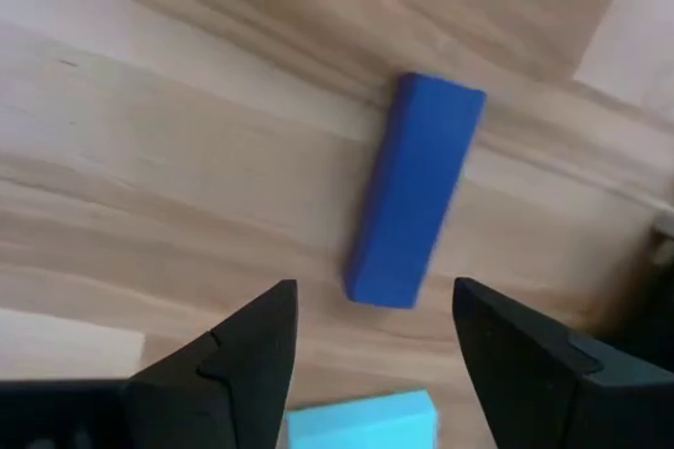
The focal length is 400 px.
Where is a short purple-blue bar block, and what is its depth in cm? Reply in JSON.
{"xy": [413, 187], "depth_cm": 13.0}
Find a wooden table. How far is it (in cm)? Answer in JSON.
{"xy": [85, 150], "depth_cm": 12.2}
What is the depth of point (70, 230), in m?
0.129
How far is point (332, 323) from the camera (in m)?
0.160
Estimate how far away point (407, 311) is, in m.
0.164
